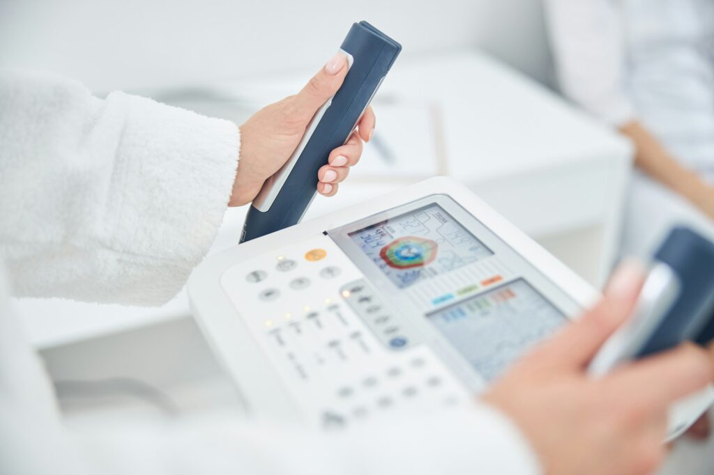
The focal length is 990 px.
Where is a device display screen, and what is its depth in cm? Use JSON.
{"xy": [418, 244], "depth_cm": 66.8}
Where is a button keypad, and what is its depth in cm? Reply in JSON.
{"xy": [335, 337], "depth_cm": 60.4}
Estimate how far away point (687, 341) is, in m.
0.53
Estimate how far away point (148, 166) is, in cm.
67.4
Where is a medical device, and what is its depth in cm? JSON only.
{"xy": [324, 132], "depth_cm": 71.1}
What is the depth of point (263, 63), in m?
1.40
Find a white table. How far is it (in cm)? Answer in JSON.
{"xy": [464, 146], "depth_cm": 118.7}
